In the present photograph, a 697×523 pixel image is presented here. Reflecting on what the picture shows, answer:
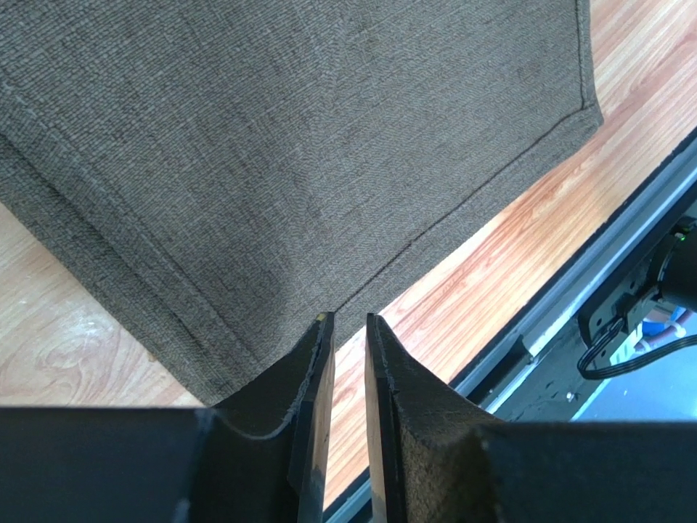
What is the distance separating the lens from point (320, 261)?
190 mm

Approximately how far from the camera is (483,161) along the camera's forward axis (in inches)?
8.79

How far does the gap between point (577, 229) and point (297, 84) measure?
0.213 metres

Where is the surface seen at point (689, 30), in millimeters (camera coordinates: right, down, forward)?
(206, -139, 282)

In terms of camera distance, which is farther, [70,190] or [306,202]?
[306,202]

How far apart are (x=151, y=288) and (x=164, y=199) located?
0.030 meters

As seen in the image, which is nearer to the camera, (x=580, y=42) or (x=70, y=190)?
(x=70, y=190)

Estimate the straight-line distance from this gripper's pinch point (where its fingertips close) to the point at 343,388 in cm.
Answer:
8.8

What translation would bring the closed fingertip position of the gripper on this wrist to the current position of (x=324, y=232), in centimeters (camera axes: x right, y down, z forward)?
(-1.0, -3.2, 3.7)

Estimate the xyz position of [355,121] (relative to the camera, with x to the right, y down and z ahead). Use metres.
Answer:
(0.003, -0.052, 0.176)

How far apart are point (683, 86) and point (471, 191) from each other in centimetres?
19.4

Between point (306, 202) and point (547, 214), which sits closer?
point (306, 202)

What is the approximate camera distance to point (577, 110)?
25.0 cm

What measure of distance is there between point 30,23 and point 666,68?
0.325 metres

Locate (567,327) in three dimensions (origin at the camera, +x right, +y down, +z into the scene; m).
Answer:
(0.154, 0.047, 0.328)

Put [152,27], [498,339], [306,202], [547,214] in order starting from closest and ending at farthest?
[152,27], [306,202], [547,214], [498,339]

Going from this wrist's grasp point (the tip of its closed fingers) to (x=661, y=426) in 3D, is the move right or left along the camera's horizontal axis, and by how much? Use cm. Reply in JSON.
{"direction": "right", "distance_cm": 2.2}

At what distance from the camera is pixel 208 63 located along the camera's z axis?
0.142 metres

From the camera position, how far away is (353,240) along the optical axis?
7.69 inches

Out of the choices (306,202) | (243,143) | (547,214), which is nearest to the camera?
(243,143)

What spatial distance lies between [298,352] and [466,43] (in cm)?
15.1

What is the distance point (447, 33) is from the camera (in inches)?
7.31

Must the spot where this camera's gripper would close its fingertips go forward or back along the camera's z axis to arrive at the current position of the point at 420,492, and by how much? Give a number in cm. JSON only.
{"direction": "back", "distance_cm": 9.7}

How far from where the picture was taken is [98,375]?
0.157m

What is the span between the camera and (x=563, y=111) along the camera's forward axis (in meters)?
0.243

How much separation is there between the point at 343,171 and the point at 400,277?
61mm

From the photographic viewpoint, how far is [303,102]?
16.3cm
